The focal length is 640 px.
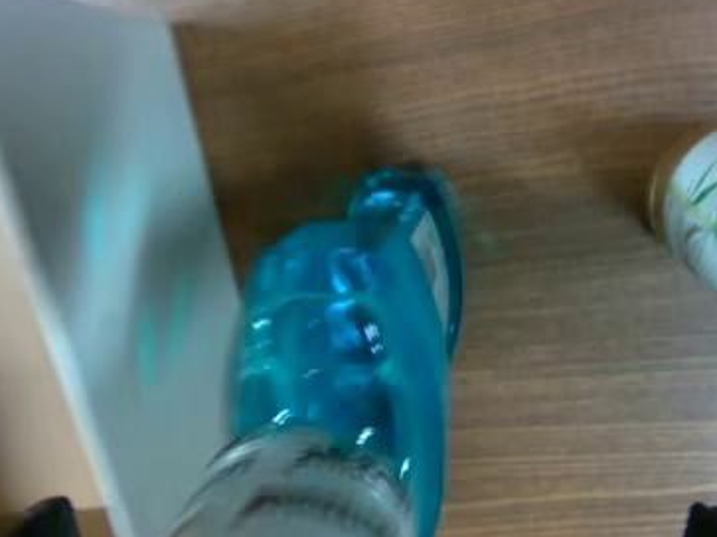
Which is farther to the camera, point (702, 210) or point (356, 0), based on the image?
point (356, 0)

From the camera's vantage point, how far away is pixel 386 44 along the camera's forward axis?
21.2cm

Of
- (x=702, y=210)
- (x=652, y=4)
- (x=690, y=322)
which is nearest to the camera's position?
(x=702, y=210)

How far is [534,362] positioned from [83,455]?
0.191 m

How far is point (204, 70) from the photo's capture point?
0.224m

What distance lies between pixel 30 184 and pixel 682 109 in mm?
186

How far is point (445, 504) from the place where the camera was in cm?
25.1

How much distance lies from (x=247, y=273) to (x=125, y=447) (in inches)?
3.70

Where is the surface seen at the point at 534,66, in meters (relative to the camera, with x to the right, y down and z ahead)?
(0.057, -0.065, 0.205)

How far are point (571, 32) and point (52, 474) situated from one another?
270 mm

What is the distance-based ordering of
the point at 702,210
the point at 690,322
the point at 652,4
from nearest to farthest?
the point at 702,210 < the point at 652,4 < the point at 690,322

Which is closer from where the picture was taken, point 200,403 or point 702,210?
point 702,210

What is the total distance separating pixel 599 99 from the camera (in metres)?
0.204

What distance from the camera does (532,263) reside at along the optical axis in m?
0.222

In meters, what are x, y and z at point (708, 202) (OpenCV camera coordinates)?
(0.085, -0.016, 0.151)

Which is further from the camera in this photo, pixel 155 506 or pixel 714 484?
pixel 714 484

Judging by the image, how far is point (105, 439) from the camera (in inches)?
5.89

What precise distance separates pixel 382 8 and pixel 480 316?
0.359 ft

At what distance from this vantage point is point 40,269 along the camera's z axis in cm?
13.8

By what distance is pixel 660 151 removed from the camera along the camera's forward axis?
20.5 cm

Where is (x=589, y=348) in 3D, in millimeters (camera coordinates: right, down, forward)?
(84, 29, 226)

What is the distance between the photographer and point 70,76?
6.38 inches

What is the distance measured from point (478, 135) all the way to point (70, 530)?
6.64 inches
